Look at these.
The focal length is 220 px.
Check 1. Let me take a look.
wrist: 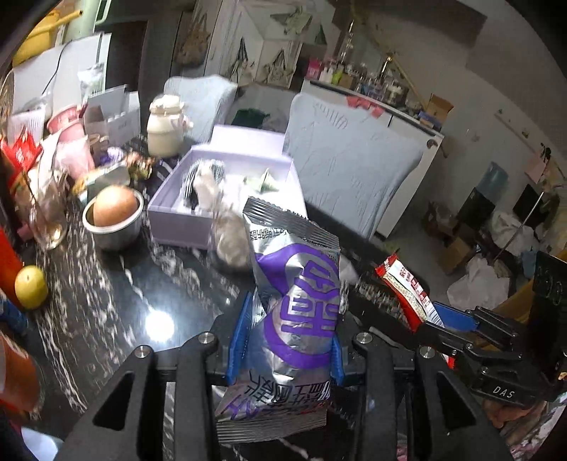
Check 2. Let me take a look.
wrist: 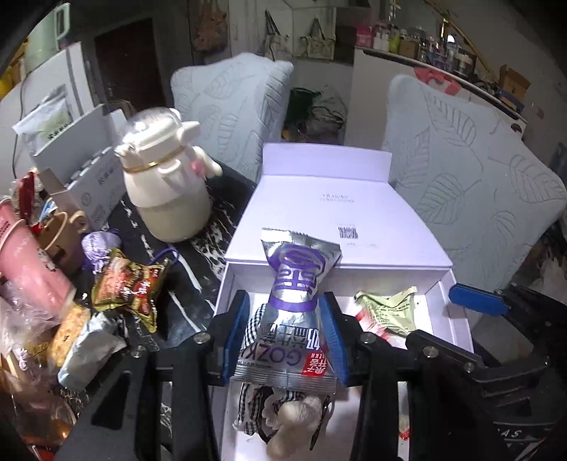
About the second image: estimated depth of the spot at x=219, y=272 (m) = 0.242
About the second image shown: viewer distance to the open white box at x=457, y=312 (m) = 0.149
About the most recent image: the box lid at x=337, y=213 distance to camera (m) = 0.244
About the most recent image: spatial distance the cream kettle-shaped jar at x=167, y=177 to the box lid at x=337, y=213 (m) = 0.189
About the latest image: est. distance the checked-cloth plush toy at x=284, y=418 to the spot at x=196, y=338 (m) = 0.082
